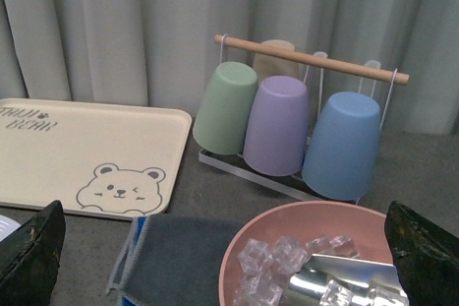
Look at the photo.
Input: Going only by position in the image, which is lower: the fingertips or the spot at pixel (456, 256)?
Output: the spot at pixel (456, 256)
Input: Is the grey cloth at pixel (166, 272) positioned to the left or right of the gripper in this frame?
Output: left
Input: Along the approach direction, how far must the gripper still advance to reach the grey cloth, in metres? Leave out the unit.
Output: 0.200
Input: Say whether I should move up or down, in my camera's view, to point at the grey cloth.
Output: down
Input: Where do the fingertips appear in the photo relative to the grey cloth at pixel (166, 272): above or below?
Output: above
